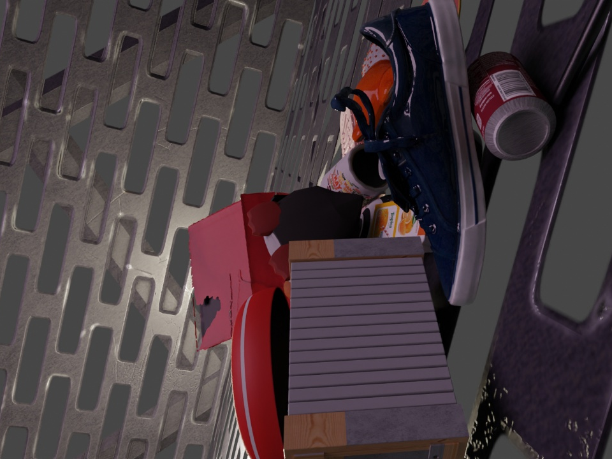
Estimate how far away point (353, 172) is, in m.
0.818
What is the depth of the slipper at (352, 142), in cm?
97.9
